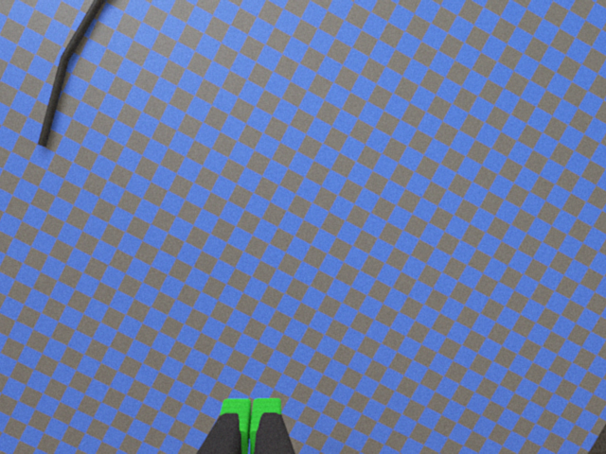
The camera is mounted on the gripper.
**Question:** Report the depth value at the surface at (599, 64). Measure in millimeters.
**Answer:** 209 mm

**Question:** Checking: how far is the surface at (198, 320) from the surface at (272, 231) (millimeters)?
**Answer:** 55 mm

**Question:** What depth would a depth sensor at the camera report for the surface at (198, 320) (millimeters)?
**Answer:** 207 mm

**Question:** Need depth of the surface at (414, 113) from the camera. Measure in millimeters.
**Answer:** 205 mm

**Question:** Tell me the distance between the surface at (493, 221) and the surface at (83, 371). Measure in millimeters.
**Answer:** 209 mm

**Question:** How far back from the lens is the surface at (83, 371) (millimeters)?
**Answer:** 205 mm

